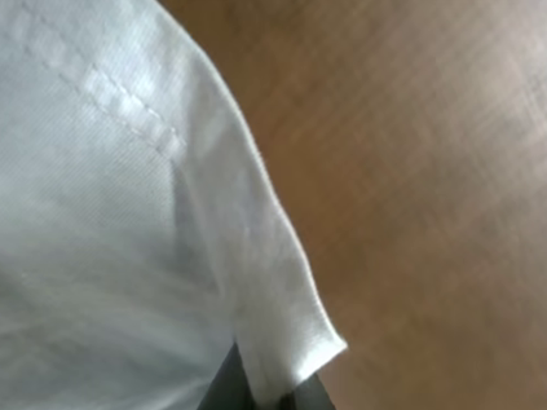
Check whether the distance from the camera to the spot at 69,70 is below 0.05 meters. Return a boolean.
False
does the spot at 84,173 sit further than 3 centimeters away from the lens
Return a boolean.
True
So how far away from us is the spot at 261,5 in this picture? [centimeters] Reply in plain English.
Seen from the camera, the spot at 261,5 lies at a depth of 6.4 centimeters.
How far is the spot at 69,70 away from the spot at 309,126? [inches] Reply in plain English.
The spot at 309,126 lies at a distance from the spot at 69,70 of about 1.6 inches.
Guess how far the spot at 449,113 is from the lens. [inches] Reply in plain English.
The camera is separated from the spot at 449,113 by 2.9 inches.
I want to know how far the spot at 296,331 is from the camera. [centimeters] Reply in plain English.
The z-distance from the camera to the spot at 296,331 is 9.3 centimeters.
